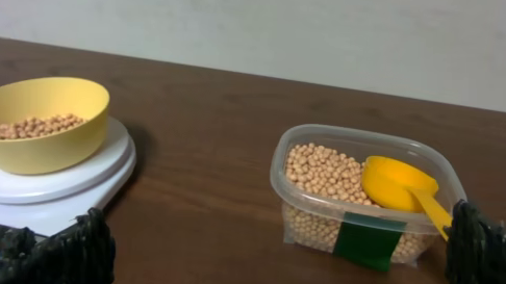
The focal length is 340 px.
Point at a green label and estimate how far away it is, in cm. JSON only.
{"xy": [365, 244], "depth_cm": 27.1}
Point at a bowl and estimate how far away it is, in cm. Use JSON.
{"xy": [42, 98], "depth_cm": 34.4}
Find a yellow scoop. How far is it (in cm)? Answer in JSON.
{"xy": [398, 186], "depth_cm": 27.0}
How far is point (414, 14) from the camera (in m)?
0.546
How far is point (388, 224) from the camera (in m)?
0.249
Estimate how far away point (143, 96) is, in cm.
52.6
